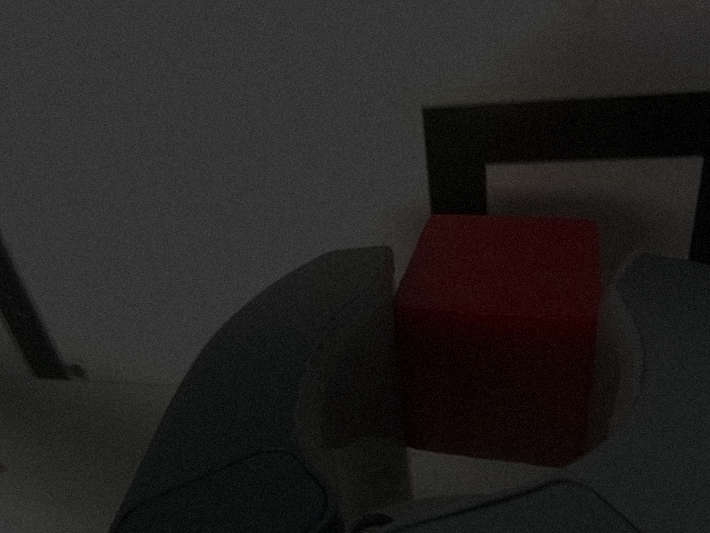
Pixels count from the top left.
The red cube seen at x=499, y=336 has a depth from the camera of 11.5 cm.
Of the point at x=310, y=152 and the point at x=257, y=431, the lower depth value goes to the point at x=257, y=431.
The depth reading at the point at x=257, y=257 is 22.4 cm.
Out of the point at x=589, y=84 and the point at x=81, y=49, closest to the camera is the point at x=589, y=84.
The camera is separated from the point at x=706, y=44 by 15.8 cm.
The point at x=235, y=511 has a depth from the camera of 7.0 cm.
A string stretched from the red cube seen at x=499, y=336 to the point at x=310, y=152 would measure 10.7 cm.
